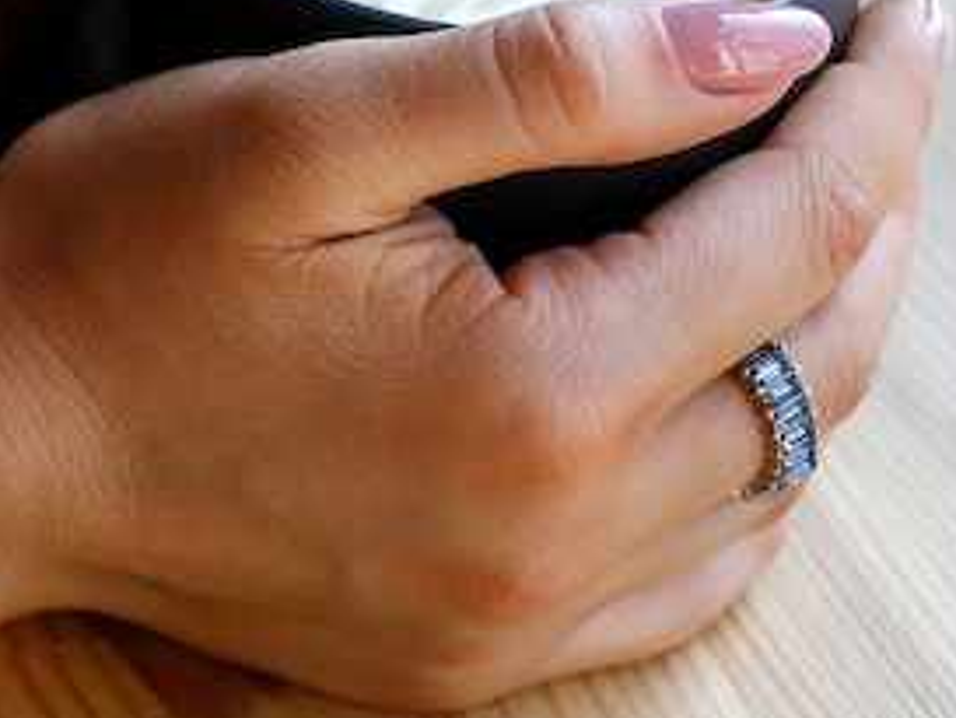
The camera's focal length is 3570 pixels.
Give the true size of the silver ring at 779,422 along its longest axis. Measure in centimeters. -> about 1.8 cm
I'm wondering how far the black cup at 271,8 is from the silver ring at 779,422. Measure in centimeters. -> about 8.3 cm
Tell me how far into the scene the silver ring at 779,422 sits, measured from the camera. Measure in centimeters. -> about 45.2 cm
Give me the depth of the black cup at 271,8. Measure in centimeters. -> about 44.3 cm
